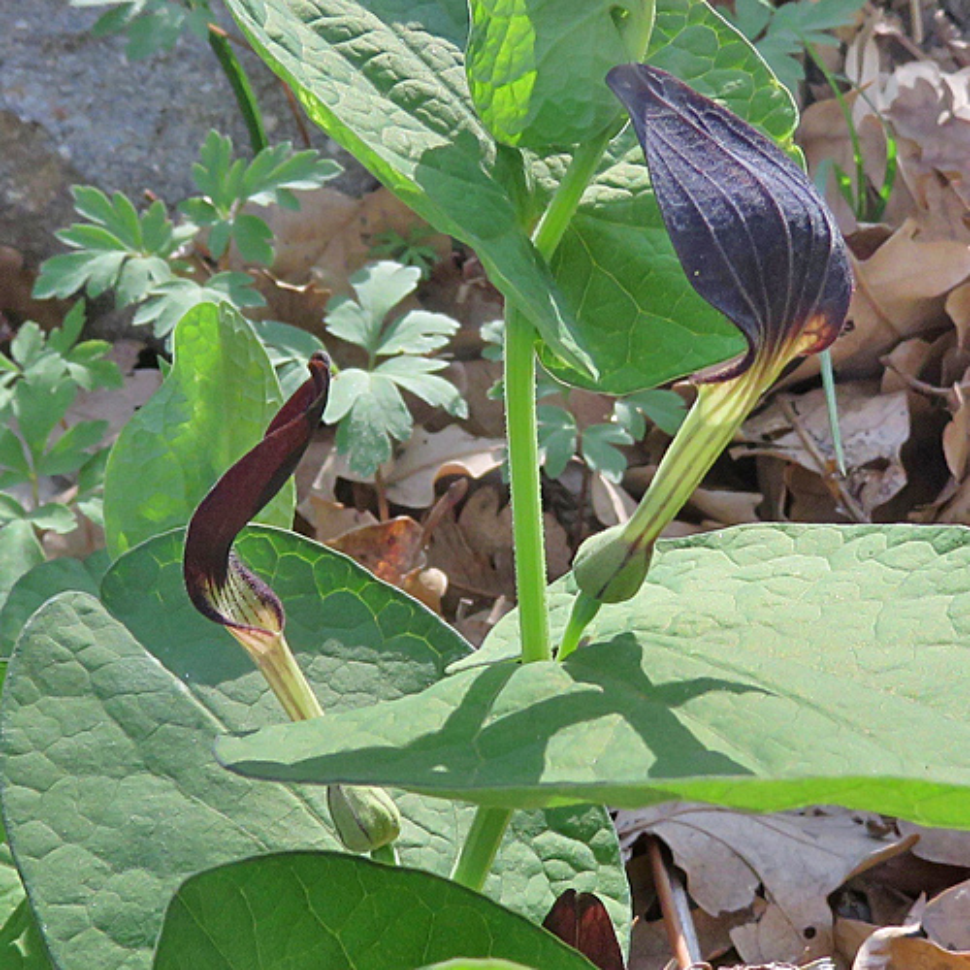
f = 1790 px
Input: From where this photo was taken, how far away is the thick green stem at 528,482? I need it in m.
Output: 0.140 meters
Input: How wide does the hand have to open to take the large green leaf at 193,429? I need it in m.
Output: 0.017 meters
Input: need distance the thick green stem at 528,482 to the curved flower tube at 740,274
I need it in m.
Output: 0.024 meters
